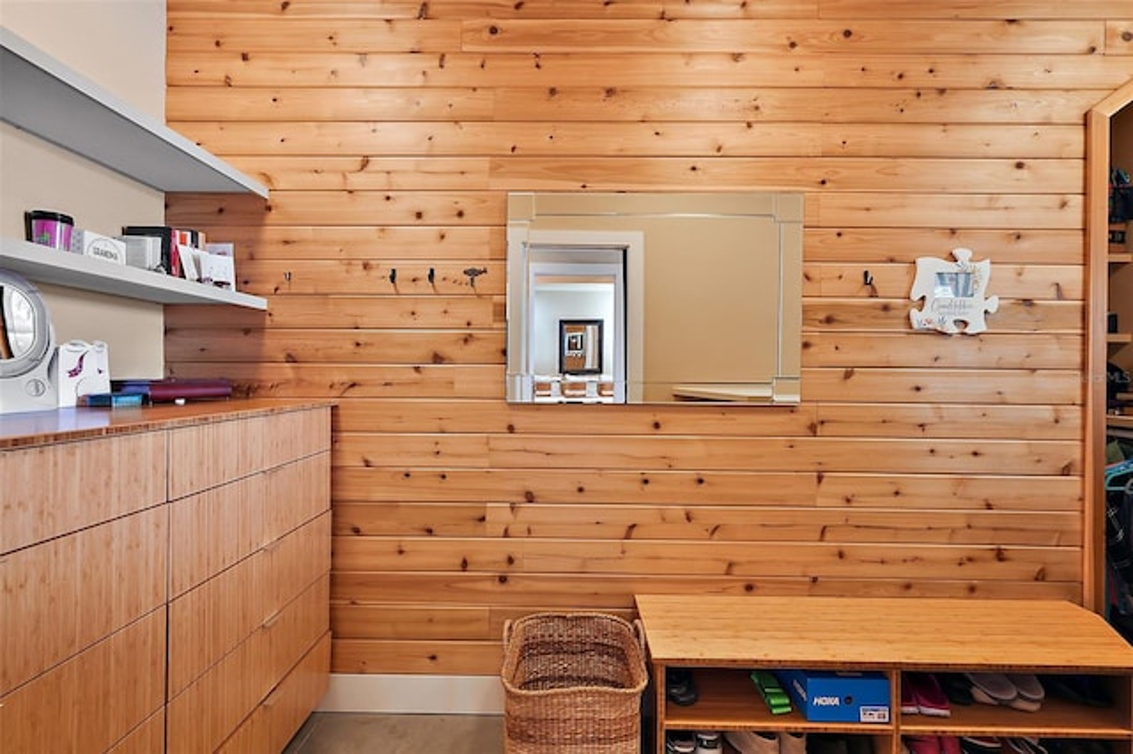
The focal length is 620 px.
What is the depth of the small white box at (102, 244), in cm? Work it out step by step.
Endpoints: (71, 239), (126, 252)
Physical size: about 14.4 cm
Size in pixels = sqrt((126 - 71)^2 + (252 - 239)^2) = 57 px
Depth = focal length * physical size / size in pixels = 620 * 14.4 / 57 = 156.6 cm
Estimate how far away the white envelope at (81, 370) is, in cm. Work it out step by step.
Endpoints: (74, 340), (74, 407)
Physical size: about 17.9 cm
Size in pixels = 407 - 340 = 67 px
Depth = focal length * physical size / size in pixels = 620 * 17.9 / 67 = 165.6 cm
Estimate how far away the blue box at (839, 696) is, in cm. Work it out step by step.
Endpoints: (778, 681), (890, 685)
Physical size: about 31.5 cm
Size in pixels = sqrt((890 - 778)^2 + (685 - 681)^2) = 112 px
Depth = focal length * physical size / size in pixels = 620 * 31.5 / 112 = 174.4 cm
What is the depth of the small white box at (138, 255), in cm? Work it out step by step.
Endpoints: (120, 240), (161, 240)
Physical size: about 11.6 cm
Size in pixels = 161 - 120 = 41 px
Depth = focal length * physical size / size in pixels = 620 * 11.6 / 41 = 175.4 cm
